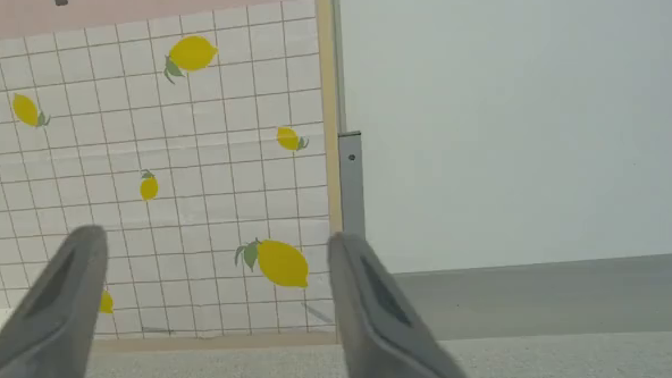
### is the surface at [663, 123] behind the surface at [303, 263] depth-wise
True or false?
true

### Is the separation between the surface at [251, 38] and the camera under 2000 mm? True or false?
true

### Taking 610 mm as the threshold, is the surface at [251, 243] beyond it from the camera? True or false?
true

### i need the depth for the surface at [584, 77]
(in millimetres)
The depth is 1084 mm.

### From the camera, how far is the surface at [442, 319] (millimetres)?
Depth: 1159 mm.

